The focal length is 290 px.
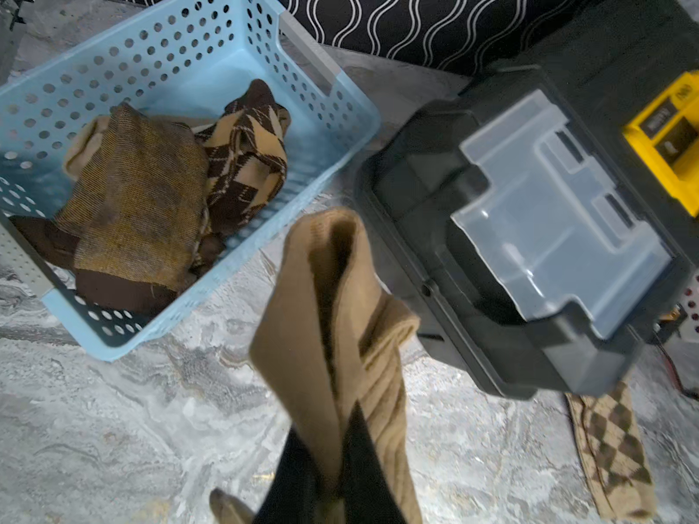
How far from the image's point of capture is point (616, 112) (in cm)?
21.2

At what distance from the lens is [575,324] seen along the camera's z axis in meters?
0.17

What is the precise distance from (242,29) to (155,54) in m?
0.10

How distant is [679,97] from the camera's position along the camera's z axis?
0.23 m

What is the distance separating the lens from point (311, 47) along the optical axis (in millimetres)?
273

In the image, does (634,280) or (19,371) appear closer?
(634,280)

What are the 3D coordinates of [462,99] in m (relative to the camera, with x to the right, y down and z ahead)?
(0.073, -0.100, 0.192)

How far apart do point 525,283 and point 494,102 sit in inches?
4.18

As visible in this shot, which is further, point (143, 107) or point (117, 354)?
point (143, 107)

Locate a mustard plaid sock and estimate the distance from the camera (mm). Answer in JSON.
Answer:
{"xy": [136, 194], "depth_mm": 210}

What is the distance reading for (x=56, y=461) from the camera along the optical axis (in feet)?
0.80

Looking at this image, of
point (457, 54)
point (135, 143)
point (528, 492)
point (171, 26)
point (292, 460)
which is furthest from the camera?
point (457, 54)

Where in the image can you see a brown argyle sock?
(246,150)

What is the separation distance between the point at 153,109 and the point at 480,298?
1.199 feet

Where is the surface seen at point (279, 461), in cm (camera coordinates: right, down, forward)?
(-1.7, 4.4, 7.0)

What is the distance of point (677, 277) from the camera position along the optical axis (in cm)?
19.6

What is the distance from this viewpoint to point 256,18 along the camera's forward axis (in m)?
0.29

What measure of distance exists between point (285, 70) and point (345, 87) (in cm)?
8.9

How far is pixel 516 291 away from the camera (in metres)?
0.18
